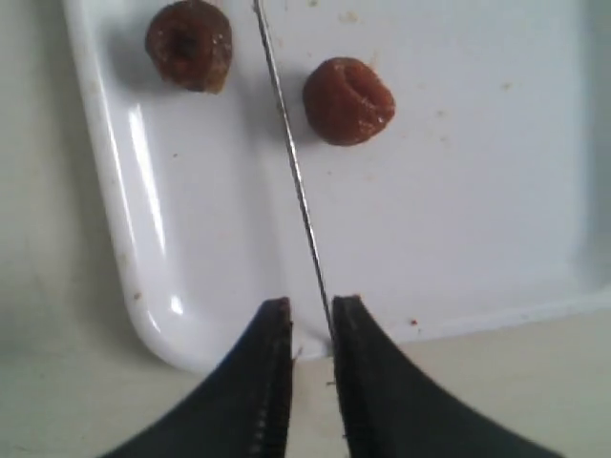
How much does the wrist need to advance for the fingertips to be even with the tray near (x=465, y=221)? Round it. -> I'd say 6 centimeters.
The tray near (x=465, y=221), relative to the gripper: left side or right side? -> Right.
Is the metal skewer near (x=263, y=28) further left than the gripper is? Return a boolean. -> True
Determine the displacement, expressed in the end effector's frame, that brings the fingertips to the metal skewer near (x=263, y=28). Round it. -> The gripper should go 1 centimeter to the left, 7 centimeters up and 7 centimeters forward.
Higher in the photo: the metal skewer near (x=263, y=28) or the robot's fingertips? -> The metal skewer near (x=263, y=28) is higher in the photo.
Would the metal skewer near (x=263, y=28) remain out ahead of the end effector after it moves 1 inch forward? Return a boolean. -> True
